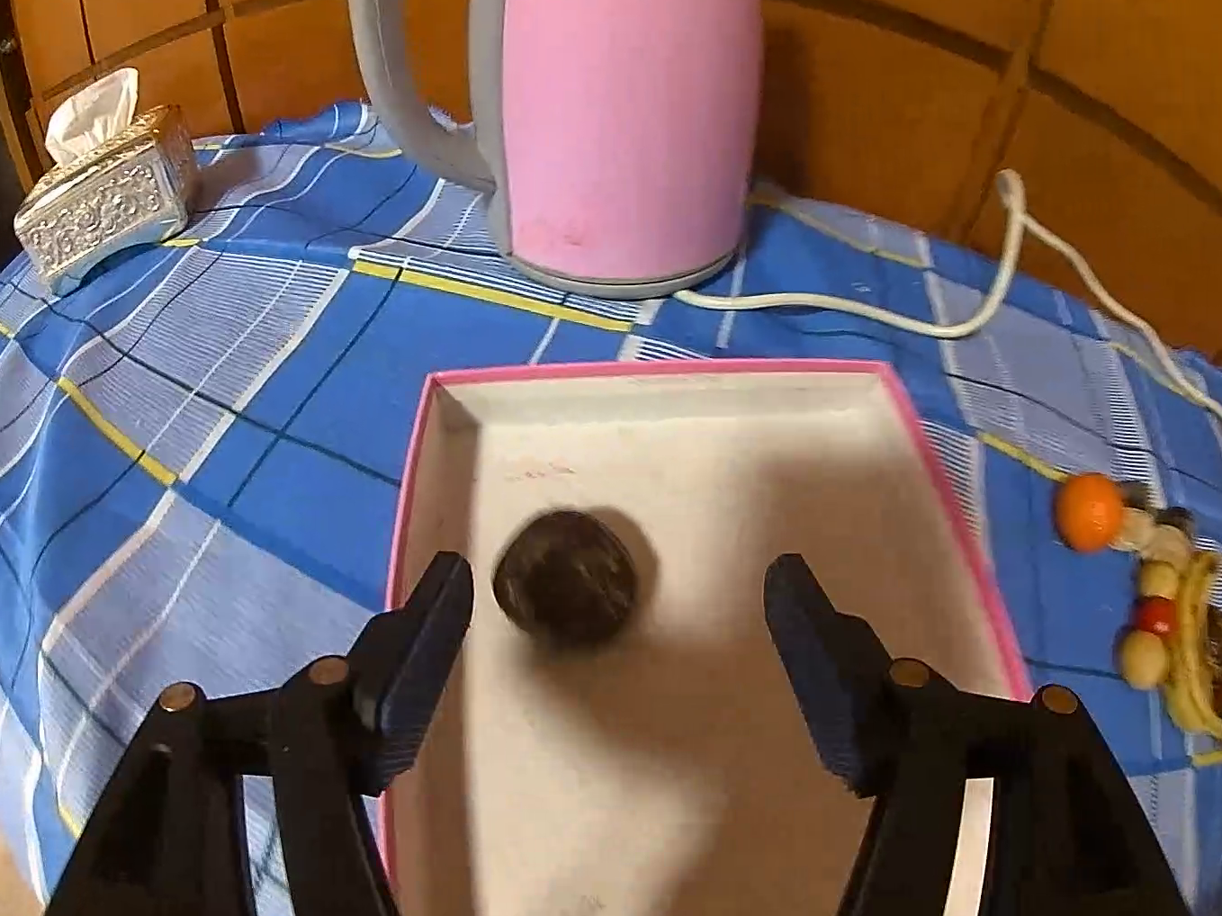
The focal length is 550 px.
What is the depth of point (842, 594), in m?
0.176
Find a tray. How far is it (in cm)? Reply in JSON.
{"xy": [638, 795], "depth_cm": 13.2}
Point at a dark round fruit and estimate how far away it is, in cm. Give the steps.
Position in the image: (563, 580)
Endpoints: (514, 538), (623, 624)
Size in the image = √((623 - 514)² + (624 - 538)²) = 139 px
Actual size ≈ 4.1 cm
Distance = focal length · actual size / size in the image = 550 · 4.1 / 139 = 16.2 cm
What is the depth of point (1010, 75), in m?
0.269
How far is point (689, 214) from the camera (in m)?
0.248
